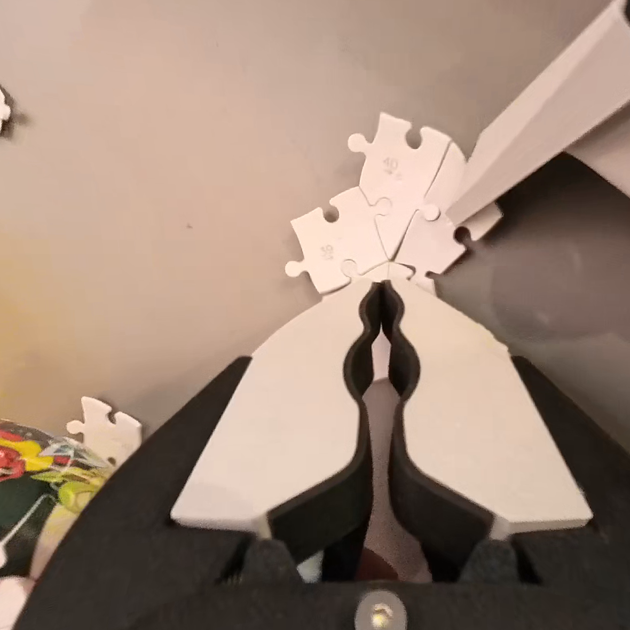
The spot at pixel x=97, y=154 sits 18.9 centimetres from the camera.
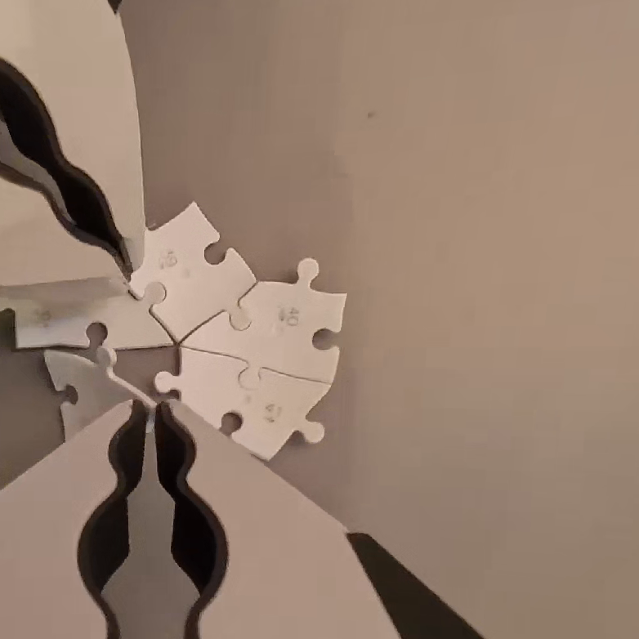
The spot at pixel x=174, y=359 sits 17.5 centimetres from the camera.
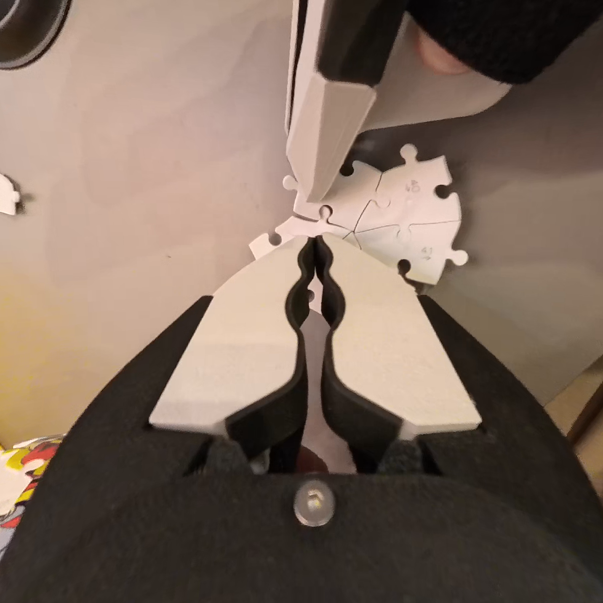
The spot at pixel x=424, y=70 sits 7.9 centimetres from the camera.
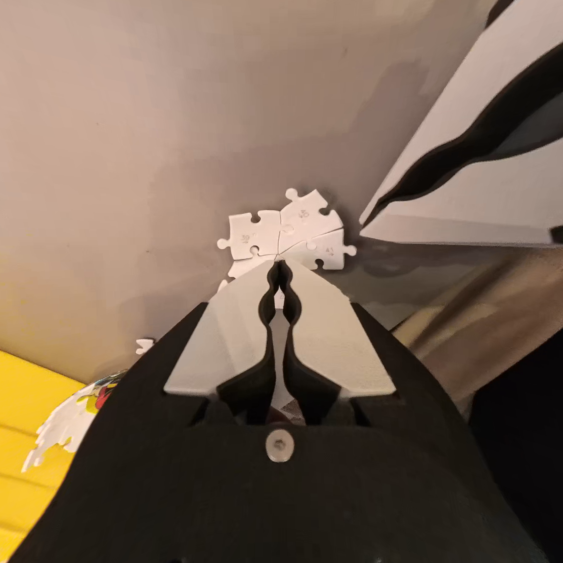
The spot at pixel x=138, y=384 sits 6.5 centimetres from the camera.
